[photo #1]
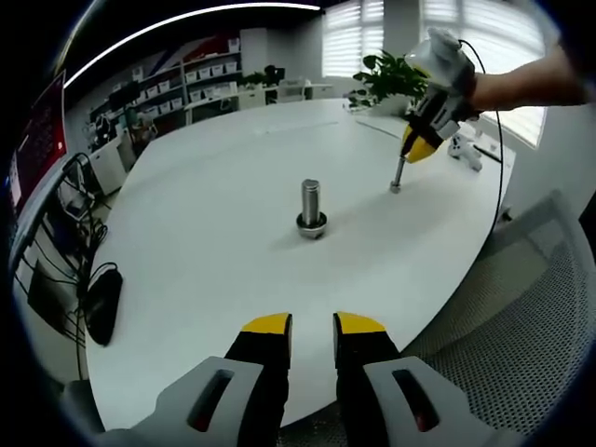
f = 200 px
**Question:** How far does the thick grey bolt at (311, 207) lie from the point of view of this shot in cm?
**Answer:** 21.5

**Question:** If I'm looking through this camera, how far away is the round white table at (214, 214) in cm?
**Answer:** 27.3

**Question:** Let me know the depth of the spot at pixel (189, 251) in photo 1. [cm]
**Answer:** 22.2

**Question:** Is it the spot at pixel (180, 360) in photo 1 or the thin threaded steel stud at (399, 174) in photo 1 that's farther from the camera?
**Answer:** thin threaded steel stud at (399, 174) in photo 1

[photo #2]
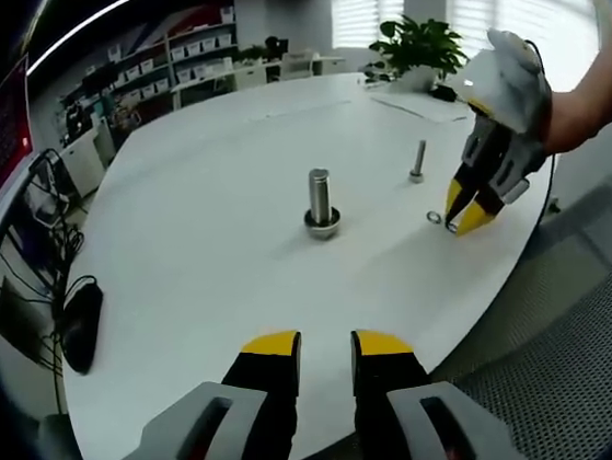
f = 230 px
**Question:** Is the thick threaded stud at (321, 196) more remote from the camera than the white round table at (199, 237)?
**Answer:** No.

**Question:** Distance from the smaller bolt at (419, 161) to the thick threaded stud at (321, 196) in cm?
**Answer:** 16.5

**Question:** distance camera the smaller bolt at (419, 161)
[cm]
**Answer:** 27.4

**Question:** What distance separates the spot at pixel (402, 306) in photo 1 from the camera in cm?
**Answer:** 17.0

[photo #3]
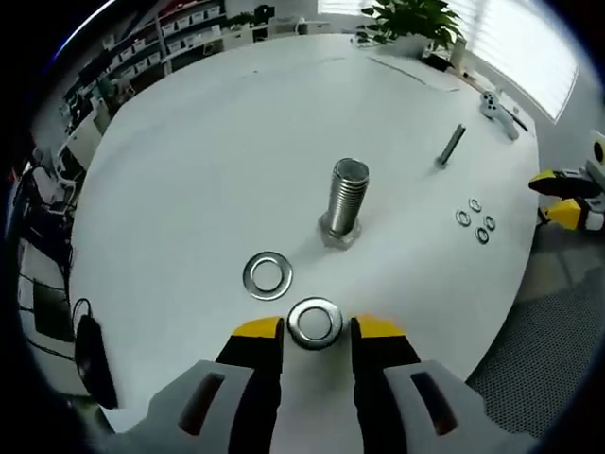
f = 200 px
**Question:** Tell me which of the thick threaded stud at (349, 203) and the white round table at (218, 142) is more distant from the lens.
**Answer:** white round table

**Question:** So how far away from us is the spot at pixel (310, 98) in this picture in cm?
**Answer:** 25.8

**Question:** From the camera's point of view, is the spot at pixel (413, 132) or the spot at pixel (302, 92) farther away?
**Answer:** spot at pixel (302, 92)

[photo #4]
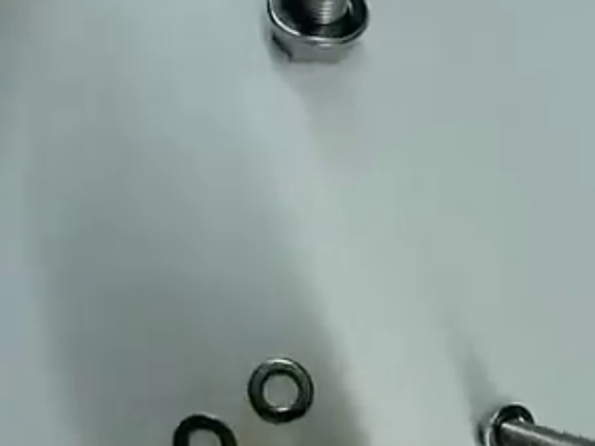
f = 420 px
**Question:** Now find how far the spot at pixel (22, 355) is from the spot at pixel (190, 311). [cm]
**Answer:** 6.4

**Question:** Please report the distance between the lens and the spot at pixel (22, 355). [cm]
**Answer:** 11.7

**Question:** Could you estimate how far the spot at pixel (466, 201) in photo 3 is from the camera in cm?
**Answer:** 17.3

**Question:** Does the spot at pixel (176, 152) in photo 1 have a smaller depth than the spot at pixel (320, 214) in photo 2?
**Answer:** No.

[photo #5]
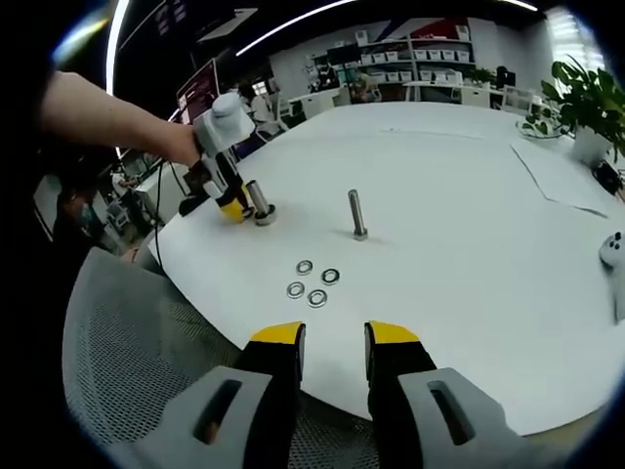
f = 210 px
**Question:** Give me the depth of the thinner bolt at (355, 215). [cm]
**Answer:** 21.9

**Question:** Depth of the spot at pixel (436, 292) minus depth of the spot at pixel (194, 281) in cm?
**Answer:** -9.2

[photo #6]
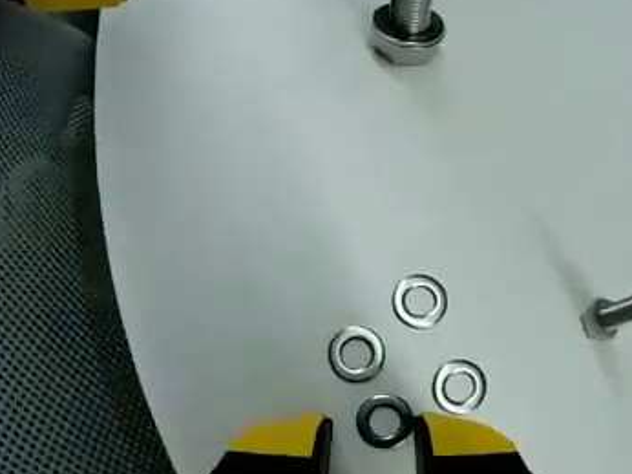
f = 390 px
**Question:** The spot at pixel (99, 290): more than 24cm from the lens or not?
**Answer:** No.

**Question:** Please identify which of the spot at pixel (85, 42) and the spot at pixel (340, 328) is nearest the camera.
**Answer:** spot at pixel (340, 328)

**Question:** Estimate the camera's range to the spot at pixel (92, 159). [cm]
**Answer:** 18.8

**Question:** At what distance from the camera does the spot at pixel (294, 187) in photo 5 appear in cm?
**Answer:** 38.0

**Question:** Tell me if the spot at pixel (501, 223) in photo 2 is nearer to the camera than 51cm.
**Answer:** Yes.

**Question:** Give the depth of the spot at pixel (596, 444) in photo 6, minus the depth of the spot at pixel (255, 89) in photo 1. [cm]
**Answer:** -249.0

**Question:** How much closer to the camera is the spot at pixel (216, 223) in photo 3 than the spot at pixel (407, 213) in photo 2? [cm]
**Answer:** 9.2

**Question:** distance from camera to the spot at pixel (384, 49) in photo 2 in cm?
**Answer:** 65.6

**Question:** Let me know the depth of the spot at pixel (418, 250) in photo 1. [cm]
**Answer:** 22.0

